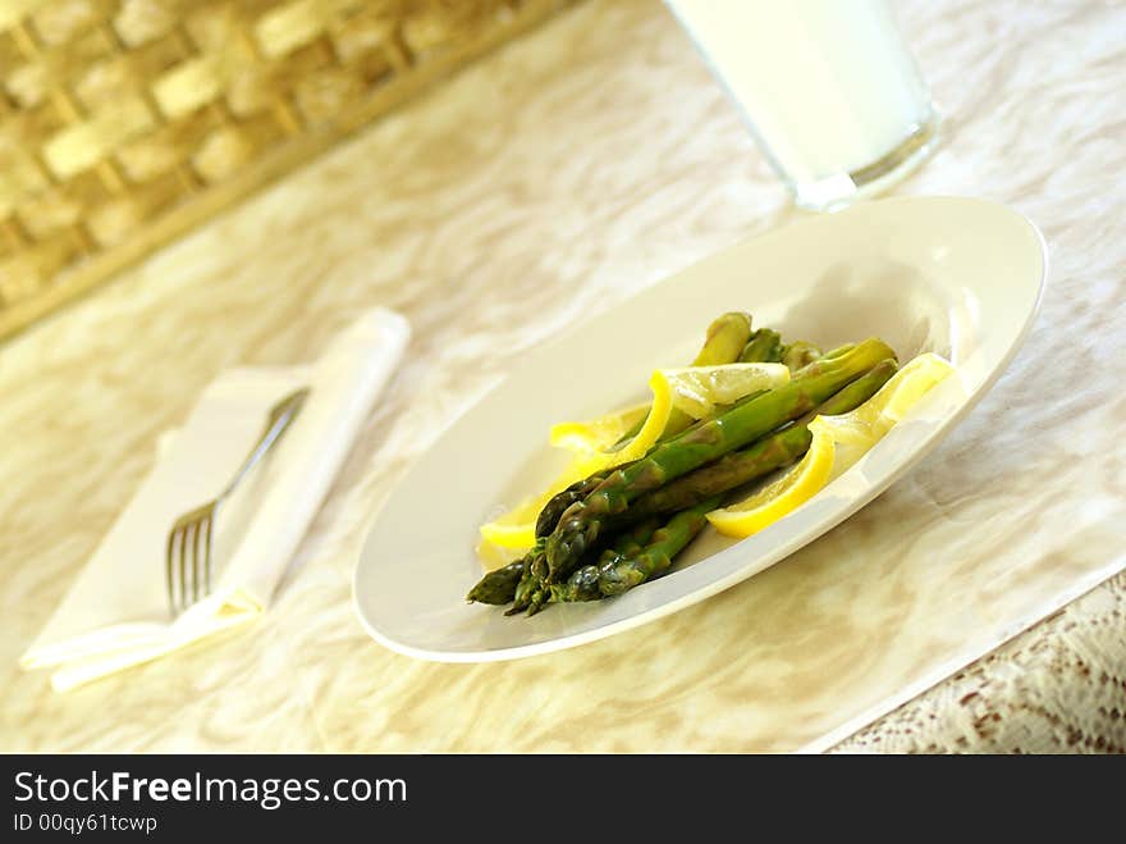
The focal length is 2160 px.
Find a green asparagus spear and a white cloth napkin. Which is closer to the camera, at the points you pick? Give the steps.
Green asparagus spear: at (703, 448), depth ≈ 72.1 cm
White cloth napkin: at (243, 524), depth ≈ 92.9 cm
Depths: 72.1 < 92.9
Closer to the camera: green asparagus spear
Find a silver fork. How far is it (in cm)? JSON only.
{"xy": [204, 519], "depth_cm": 92.8}
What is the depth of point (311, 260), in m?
1.255
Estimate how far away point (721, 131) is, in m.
1.101
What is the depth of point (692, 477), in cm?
72.1
